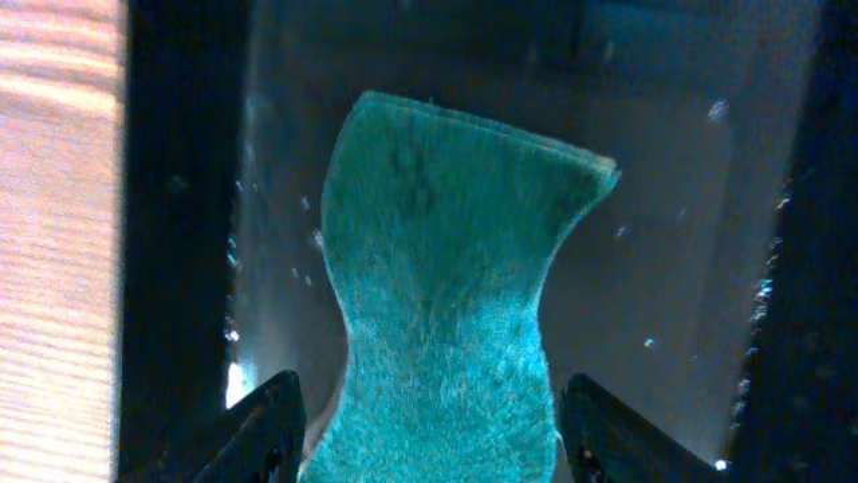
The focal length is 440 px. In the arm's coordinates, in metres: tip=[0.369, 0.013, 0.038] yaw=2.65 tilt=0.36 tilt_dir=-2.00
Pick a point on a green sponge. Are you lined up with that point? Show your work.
Green sponge: at (443, 269)
Spot straight below the gripper: (429, 366)
Offset right in the picture ~ 0.003 m
Offset up in the picture ~ 0.026 m
Picture right, in the arm's axes = (cos(yaw), sin(yaw)) = (cos(2.65), sin(2.65)) = (-0.882, 0.472)
Picture up, in the arm's axes = (-sin(yaw), cos(yaw)) = (-0.472, -0.882)
Move = offset right * picture right + offset up * picture up = 0.003 * (-0.882, 0.472) + 0.026 * (-0.472, -0.882) = (-0.015, -0.022) m
Goal = tip + move = (0.369, 0.013) + (-0.015, -0.022) = (0.354, -0.009) m
Length of the move = sqrt((-0.015)**2 + (-0.022)**2) = 0.027 m
Lined up (within 0.02 m)? 0.027 >= 0.02, so no
